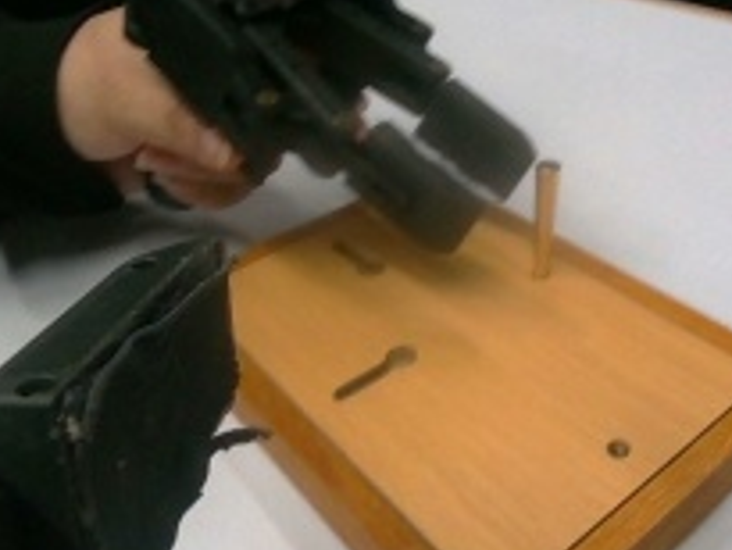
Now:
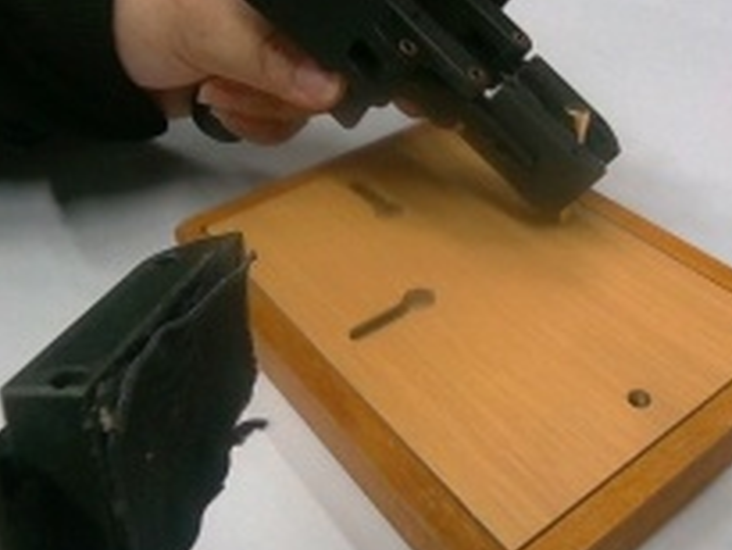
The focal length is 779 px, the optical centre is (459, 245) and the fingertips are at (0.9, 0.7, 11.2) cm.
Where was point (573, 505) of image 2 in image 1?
out of view
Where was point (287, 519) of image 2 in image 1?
out of view
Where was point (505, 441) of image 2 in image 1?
[488, 496]
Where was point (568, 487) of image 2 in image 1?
[551, 541]
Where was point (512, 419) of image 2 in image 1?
[495, 474]
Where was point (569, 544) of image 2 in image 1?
out of view
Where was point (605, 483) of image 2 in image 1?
[587, 535]
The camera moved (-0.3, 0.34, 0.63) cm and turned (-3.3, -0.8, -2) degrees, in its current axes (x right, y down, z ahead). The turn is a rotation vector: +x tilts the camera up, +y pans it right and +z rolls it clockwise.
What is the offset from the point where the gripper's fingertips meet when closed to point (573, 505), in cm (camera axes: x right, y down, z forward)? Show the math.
In image 1: out of view, so can't triangulate
Depth by eye ≈ 16.9 cm
Right of the camera = (x − centre x) × depth ÷ focal length = (573 − 459) × 16.9 ÷ 779 = 2.5 cm
Down from the camera = (y − centre y) × depth ÷ focal length = (505 − 245) × 16.9 ÷ 779 = 5.6 cm
Offset = (right, down, depth) − fingertips = (2.5, 5.6, 16.9) − (0.9, 0.7, 11.2) = (1.6, 4.9, 5.7) cm
Would the fingertips close on that exact spot? no
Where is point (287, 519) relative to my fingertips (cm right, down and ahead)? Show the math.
In image 1: out of view, so can't triangulate
Depth by eye ≈ 19.3 cm
Right of the camera = (x − centre x) × depth ÷ focal length = (287 − 459) × 19.3 ÷ 779 = -4.3 cm
Down from the camera = (y − centre y) × depth ÷ focal length = (519 − 245) × 19.3 ÷ 779 = 6.8 cm
Offset = (right, down, depth) − fingertips = (-4.3, 6.8, 19.3) − (0.9, 0.7, 11.2) = (-5.2, 6.1, 8.1) cm
Would the fingertips close on that exact spot? no
